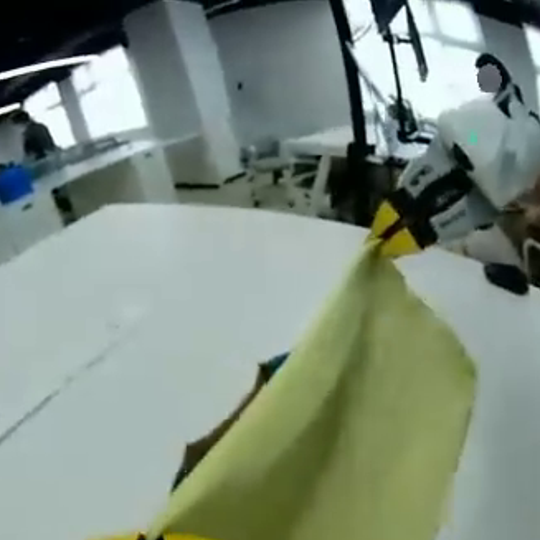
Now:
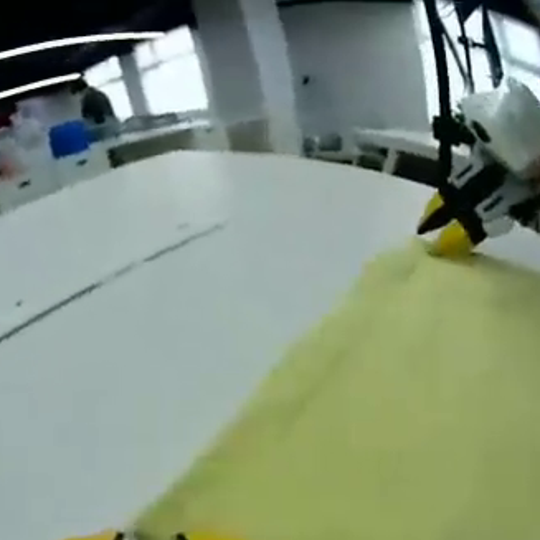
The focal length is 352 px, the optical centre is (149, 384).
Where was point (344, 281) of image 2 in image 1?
[227, 379]
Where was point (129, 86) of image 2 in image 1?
[69, 111]
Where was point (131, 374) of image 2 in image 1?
[79, 476]
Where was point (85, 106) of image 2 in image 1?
[26, 141]
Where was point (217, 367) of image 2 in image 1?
[130, 469]
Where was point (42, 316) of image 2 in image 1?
[15, 426]
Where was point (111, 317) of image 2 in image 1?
[63, 429]
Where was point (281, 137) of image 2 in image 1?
[219, 152]
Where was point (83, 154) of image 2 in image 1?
[28, 197]
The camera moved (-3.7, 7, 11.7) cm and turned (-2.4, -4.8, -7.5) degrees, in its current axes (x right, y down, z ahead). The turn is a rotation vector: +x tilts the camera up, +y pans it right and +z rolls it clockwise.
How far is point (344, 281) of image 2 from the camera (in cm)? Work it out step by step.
In image 1: (227, 379)
Lens distortion: too large to triangulate
Depth by eye ≈ 22.6 cm
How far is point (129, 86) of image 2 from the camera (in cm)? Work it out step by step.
In image 1: (69, 111)
Lens distortion: too large to triangulate
Depth by eye ≈ 406.2 cm
